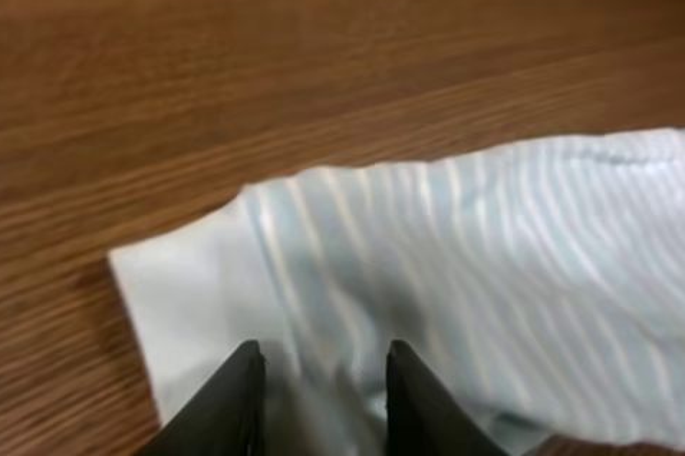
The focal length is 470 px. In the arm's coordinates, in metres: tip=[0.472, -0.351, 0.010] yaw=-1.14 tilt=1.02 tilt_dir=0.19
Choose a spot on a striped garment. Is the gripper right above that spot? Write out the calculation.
Striped garment: pixel (566, 260)
Going straight down, the gripper lands at: (296, 377)
Gap right in the image ≈ 0.095 m
Gap up in the image ≈ 0.044 m
Image right, in the arm's axes = (cos(yaw), sin(yaw)) = (cos(-1.14), sin(-1.14)) = (0.418, -0.909)
Image up, in the arm's axes = (-sin(yaw), cos(yaw)) = (0.909, 0.418)
Move = gap right × image right + gap up × image up = 0.095 × (0.418, -0.909) + 0.044 × (0.909, 0.418) = (0.080, -0.068) m
New position = tip + move = (0.472, -0.351) + (0.080, -0.068) = (0.552, -0.419) m
Distance to move = √(0.080² + (-0.068)²) = 0.105 m
Lined up (within 0.02 m)? 0.105 ≥ 0.02, so no
